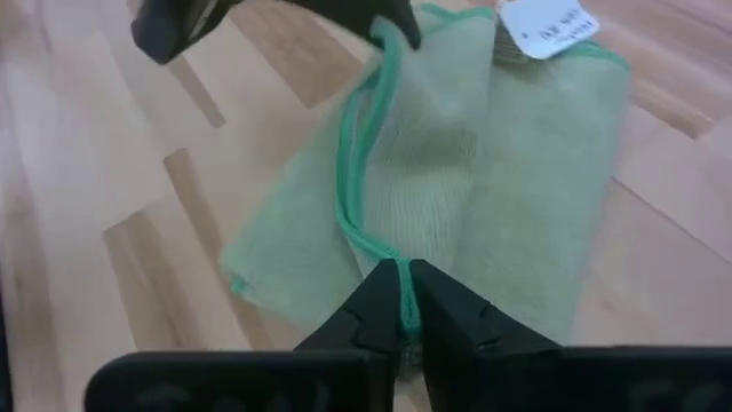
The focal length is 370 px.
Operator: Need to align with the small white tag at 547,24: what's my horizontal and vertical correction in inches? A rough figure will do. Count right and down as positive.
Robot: [3, -3]
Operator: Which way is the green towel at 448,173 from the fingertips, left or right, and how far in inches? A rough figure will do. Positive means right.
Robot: 1
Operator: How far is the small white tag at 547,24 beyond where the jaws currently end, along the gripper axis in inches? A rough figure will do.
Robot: 5
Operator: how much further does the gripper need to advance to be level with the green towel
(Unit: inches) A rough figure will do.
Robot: 2
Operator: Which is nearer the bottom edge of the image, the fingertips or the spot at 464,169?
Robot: the fingertips
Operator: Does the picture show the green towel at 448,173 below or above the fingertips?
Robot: above
